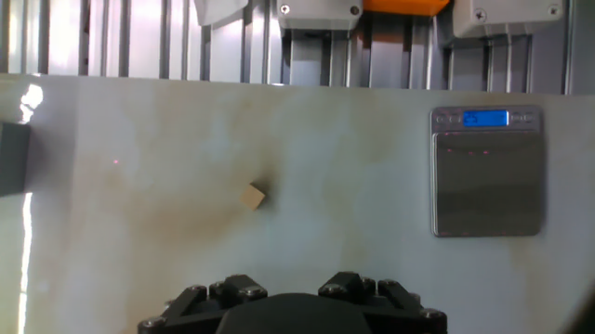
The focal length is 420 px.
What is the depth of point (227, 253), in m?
0.412
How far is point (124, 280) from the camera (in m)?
0.413
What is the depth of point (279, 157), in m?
0.410
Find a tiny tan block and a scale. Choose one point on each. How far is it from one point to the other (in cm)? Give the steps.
Tiny tan block: at (253, 196), depth ≈ 40.2 cm
Scale: at (488, 142), depth ≈ 39.8 cm
Difference in the image plane ≈ 22.8 cm
Depth difference = 40.2 - 39.8 = 0.4 cm
Straight-line distance = √(difference in the image plane² + depth difference²) = √(22.8² + 0.4²) = 22.8 cm
